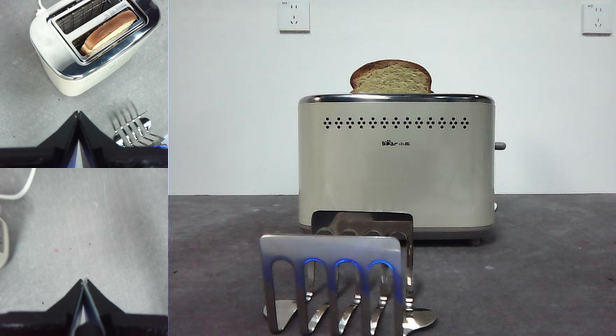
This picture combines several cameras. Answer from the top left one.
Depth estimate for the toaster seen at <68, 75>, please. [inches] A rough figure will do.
11 inches

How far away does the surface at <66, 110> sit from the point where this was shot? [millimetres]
437 millimetres

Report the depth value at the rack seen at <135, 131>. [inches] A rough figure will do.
17 inches

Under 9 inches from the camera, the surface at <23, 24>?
no

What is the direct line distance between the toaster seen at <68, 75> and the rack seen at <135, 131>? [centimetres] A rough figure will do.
27 centimetres

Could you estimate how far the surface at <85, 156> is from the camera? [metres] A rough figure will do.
0.09 metres

